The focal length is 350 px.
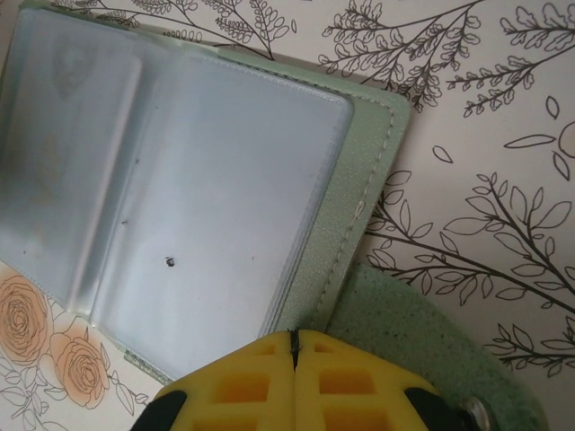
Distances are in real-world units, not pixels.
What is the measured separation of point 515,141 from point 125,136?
0.359 feet

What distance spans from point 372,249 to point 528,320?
0.04 meters

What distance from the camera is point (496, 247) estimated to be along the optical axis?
80mm

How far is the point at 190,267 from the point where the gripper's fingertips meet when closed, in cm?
3.8

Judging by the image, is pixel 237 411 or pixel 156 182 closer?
pixel 237 411

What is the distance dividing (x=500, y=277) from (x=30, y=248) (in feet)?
0.51

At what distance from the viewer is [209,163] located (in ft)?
0.33

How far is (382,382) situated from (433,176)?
0.05m

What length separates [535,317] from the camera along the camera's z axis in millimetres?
77

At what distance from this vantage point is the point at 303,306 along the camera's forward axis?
0.09m

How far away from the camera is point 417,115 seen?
86mm

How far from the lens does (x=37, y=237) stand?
0.13m

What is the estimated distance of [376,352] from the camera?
0.09 meters

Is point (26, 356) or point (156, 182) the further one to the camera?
point (26, 356)

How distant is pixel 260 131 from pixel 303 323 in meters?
0.05

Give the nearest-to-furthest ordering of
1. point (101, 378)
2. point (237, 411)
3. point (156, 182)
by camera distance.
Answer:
1. point (237, 411)
2. point (156, 182)
3. point (101, 378)

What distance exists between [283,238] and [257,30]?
62 millimetres

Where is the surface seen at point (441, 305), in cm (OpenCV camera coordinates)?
(3.7, 2.2, 8.4)

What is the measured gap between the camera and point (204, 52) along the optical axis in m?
0.10

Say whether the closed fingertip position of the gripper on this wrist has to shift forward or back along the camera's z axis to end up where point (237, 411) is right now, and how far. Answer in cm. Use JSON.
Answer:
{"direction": "back", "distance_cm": 3.4}

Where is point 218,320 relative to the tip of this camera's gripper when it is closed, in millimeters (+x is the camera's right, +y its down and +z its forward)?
(-22, -5, 8)

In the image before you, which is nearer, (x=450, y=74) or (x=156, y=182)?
(x=450, y=74)

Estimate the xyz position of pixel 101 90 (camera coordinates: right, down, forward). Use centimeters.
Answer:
(-6.2, -4.1, 11.5)

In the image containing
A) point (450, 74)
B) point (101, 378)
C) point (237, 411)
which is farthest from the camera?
point (101, 378)

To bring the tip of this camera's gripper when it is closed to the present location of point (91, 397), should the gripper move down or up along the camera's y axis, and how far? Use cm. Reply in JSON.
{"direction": "down", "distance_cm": 3.4}

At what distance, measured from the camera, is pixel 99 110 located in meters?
0.12

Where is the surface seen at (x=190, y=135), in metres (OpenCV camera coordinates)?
(-0.030, -0.024, 0.104)
